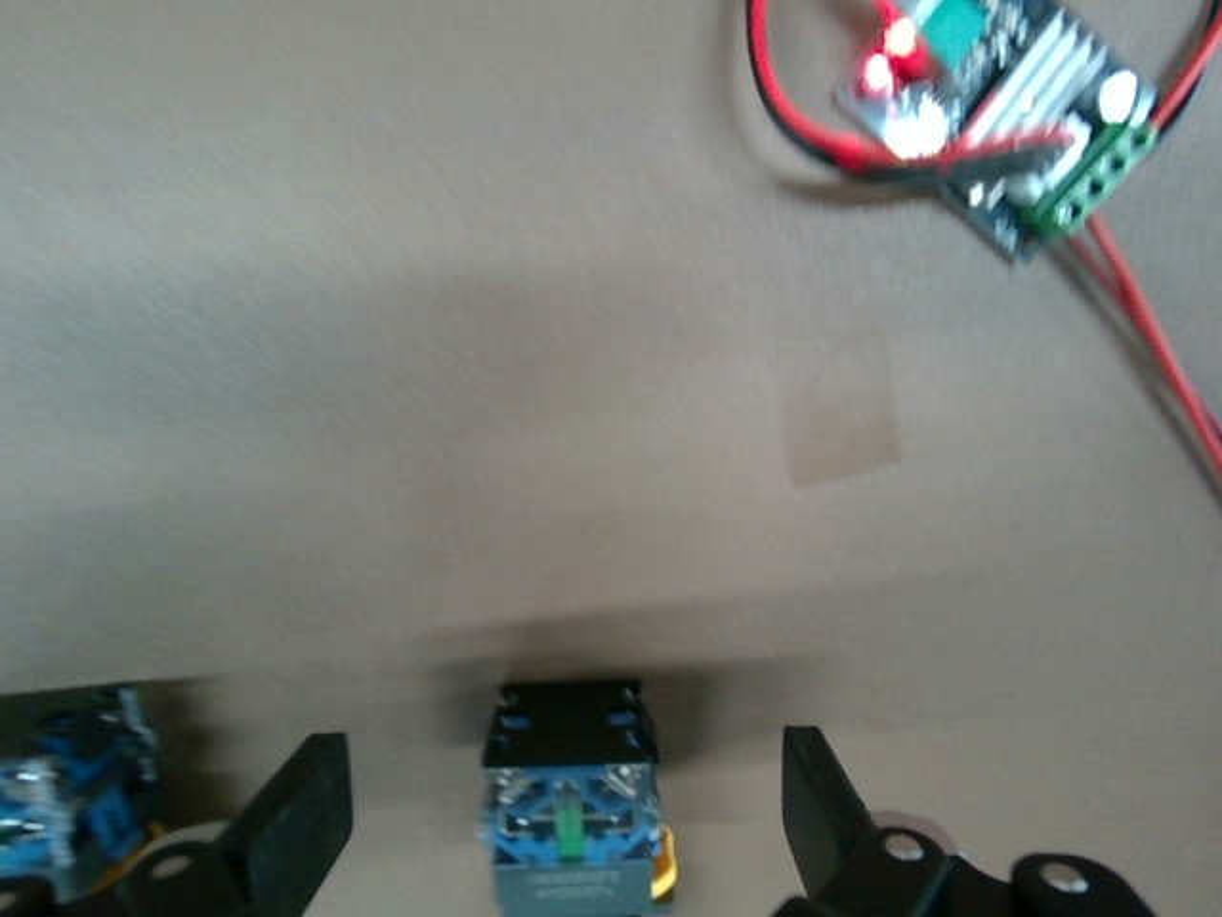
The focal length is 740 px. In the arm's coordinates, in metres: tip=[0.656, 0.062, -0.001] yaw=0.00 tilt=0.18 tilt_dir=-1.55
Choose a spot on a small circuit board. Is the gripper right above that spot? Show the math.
Small circuit board: pixel (957, 71)
Spot straight below the gripper: (570, 746)
Error right in the image: about 0.073 m
Error up in the image: about 0.134 m
Image right, in the arm's axes = (cos(yaw), sin(yaw)) = (cos(0.00), sin(0.00)) = (1.000, 0.000)
Image up, in the arm's axes = (-sin(yaw), cos(yaw)) = (0.000, 1.000)
Move = error right * image right + error up * image up = 0.073 * (1.000, 0.000) + 0.134 * (0.000, 1.000) = (0.073, 0.134) m
New position = tip + move = (0.656, 0.062) + (0.073, 0.134) = (0.729, 0.196) m
Distance to move = sqrt(0.073^2 + 0.134^2) = 0.153 m
Lined up (within 0.02 m)? 0.153 >= 0.02, so no
